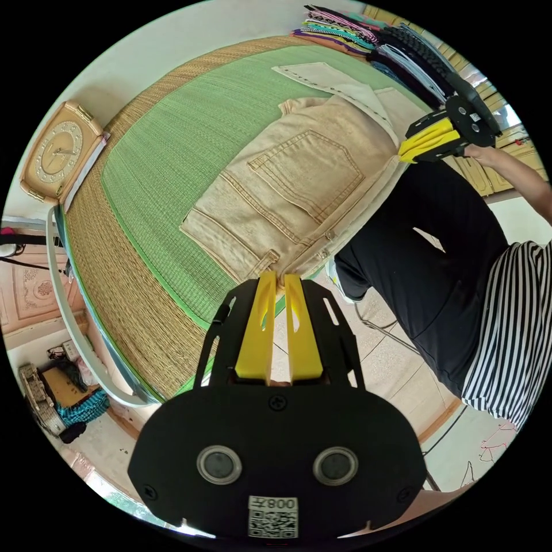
How much is the distance from the spot at (389, 299) to the green woven mat at (161, 172)?
Options: 300 mm | 656 mm | 138 mm | 1430 mm
656 mm
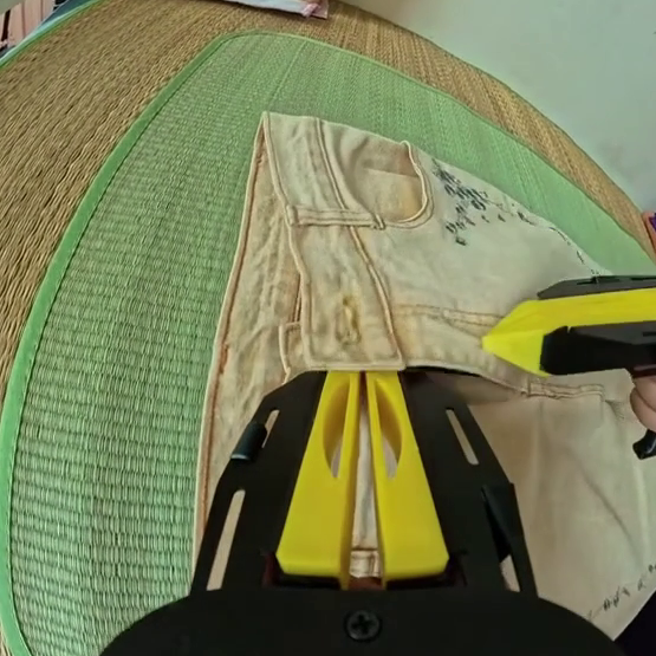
How much is the distance from the spot at (280, 272) to the spot at (303, 78)?
Options: 165 mm | 560 mm | 303 mm | 1032 mm
303 mm
